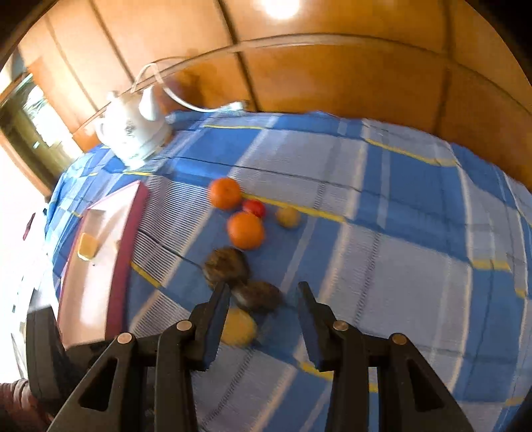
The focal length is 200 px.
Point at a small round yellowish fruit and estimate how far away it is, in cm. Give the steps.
Location: (289, 218)
Edge pixels: (276, 217), (300, 217)
Size in the image = 300 - 276 = 24 px
Physical size ~ 2.6 cm
Depth = focal length * physical size / size in the image = 200 * 2.6 / 24 = 21.7 cm
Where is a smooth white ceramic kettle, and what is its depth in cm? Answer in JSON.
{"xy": [133, 128], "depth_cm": 32.4}
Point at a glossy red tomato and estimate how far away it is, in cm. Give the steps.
Location: (252, 206)
Edge pixels: (243, 202), (265, 212)
Size in the image = sqrt((265 - 243)**2 + (212 - 202)**2) = 24 px
Physical size ~ 2.8 cm
Depth = focal length * physical size / size in the image = 200 * 2.8 / 24 = 23.3 cm
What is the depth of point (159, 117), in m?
0.363
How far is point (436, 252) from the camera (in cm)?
16.4
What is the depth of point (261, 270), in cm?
20.8
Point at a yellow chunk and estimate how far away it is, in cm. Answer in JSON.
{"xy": [239, 332], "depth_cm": 15.6}
